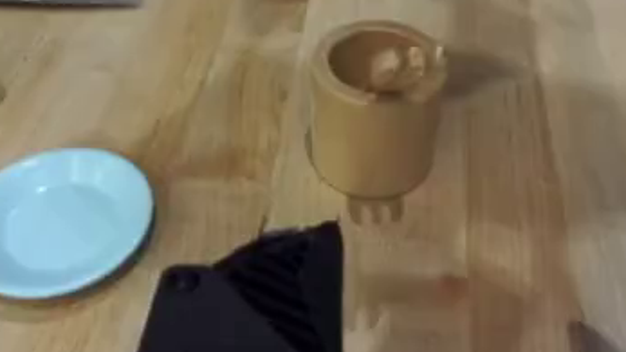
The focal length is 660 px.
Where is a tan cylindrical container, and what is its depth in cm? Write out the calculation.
Pixel: (376, 65)
Edges: (377, 22), (377, 197)
Size in pixels = 197 - 22 = 175 px
Actual size ≈ 7.8 cm
Depth = focal length · actual size / size in pixels = 660 · 7.8 / 175 = 29.4 cm
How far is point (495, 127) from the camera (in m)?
0.34
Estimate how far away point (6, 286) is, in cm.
25.1
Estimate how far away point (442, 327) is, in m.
0.26
